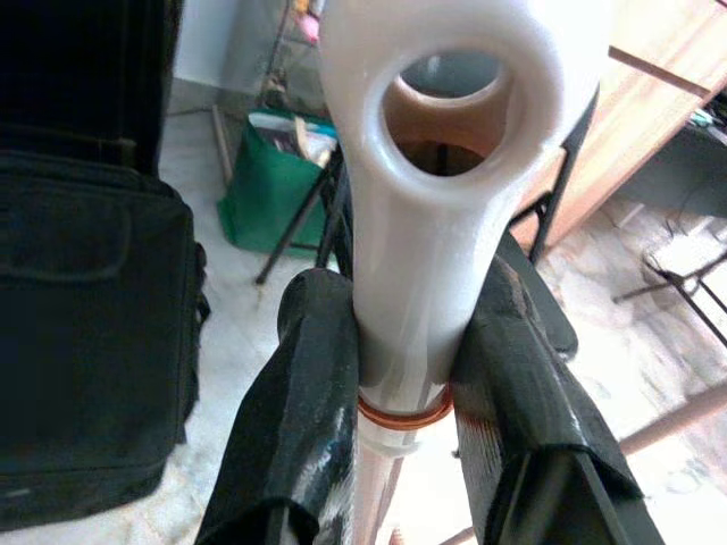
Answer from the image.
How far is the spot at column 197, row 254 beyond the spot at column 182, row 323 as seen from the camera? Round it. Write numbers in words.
Ten centimetres
